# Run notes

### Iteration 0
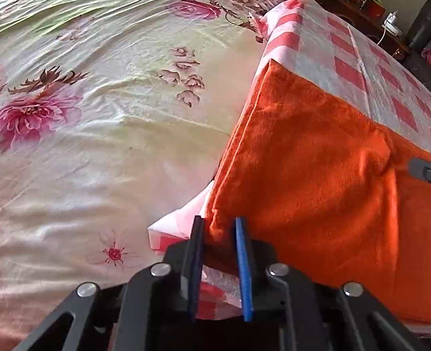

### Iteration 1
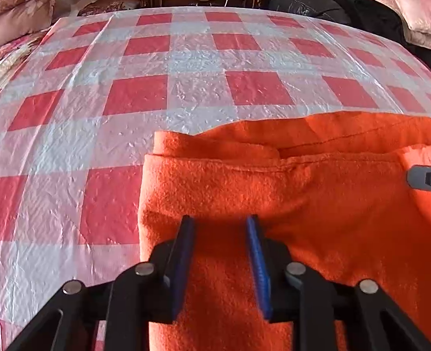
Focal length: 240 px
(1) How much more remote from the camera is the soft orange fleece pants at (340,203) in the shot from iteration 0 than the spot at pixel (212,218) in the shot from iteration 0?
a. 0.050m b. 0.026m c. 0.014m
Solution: b
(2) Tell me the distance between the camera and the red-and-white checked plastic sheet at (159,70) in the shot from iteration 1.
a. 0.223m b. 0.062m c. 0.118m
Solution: a
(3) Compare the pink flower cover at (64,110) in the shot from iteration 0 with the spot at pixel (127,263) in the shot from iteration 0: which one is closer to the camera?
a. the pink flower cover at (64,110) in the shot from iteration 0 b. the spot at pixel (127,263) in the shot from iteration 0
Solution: b
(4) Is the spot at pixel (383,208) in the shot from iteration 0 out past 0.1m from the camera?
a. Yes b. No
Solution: a
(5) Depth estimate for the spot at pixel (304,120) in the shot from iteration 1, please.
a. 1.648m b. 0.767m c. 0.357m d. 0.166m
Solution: d
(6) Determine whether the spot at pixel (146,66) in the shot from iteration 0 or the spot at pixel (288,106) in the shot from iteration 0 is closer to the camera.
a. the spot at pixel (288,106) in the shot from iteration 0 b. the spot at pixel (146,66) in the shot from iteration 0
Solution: a
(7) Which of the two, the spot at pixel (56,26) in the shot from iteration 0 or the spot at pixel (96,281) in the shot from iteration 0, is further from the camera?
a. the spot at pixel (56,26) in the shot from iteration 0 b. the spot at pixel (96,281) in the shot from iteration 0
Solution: a
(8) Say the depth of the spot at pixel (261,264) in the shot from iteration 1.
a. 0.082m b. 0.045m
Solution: a
